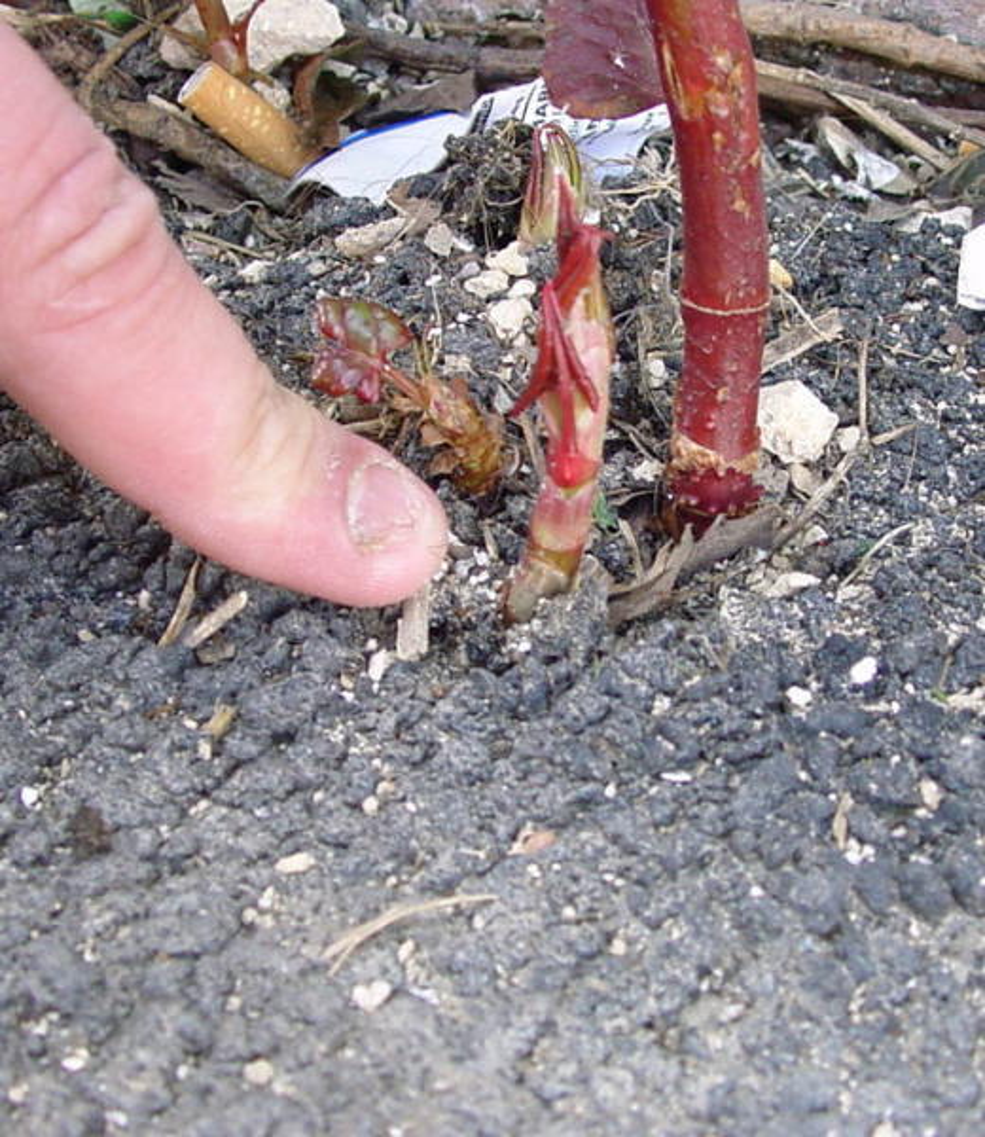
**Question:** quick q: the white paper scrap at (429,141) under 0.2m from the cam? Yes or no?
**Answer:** no

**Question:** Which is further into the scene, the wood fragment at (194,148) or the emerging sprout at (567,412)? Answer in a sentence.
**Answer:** Of the wood fragment at (194,148) and the emerging sprout at (567,412), the one farther from the camera is the wood fragment.

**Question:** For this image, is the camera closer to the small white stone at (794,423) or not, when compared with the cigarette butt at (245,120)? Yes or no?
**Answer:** yes

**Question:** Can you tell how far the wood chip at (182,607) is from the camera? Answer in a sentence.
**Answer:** In this image, the depth of the wood chip at (182,607) is roughly 22.4cm.

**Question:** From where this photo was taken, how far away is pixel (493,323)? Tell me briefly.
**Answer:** Measured from the camera, pixel (493,323) is 24.9cm away.

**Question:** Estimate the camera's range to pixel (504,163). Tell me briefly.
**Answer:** The z-distance from the camera to pixel (504,163) is 25.9cm.

